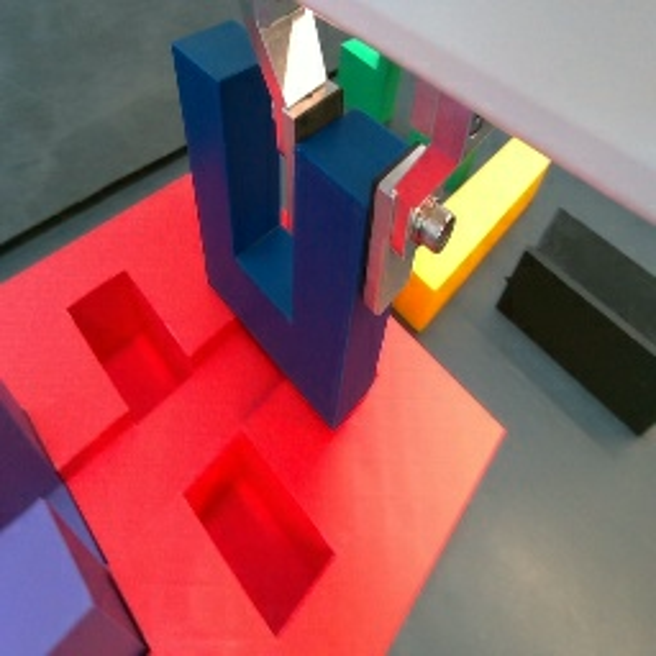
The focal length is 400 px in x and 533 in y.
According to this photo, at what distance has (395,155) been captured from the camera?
130 mm

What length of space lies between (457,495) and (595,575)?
116mm

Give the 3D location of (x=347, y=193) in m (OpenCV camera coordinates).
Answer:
(0.008, -0.031, 0.120)

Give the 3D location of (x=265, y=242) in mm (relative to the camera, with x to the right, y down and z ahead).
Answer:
(-28, -34, 204)

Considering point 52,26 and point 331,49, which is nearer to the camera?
point 52,26

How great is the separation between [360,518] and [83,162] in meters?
0.297

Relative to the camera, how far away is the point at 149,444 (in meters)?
0.191

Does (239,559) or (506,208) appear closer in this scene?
(239,559)

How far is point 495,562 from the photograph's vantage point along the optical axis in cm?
22.7

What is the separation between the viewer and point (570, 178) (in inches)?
16.97

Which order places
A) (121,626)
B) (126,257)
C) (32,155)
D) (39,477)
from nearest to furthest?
(121,626) < (39,477) < (126,257) < (32,155)

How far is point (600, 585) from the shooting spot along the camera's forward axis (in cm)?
22.8

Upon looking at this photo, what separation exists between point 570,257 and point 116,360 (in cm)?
35.3

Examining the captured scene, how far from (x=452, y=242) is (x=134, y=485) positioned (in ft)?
0.786

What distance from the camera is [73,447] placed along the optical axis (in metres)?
0.177

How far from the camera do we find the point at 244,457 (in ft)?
0.685

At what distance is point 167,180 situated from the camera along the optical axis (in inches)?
13.77

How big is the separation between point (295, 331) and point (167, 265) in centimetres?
10.0

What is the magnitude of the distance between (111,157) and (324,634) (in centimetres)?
31.4

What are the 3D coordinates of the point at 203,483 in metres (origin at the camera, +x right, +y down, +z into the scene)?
(-0.057, 0.056, 0.195)

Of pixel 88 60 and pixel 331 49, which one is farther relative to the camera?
pixel 331 49

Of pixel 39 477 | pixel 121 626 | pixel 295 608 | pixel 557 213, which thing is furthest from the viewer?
pixel 557 213

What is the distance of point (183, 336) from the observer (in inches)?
8.34
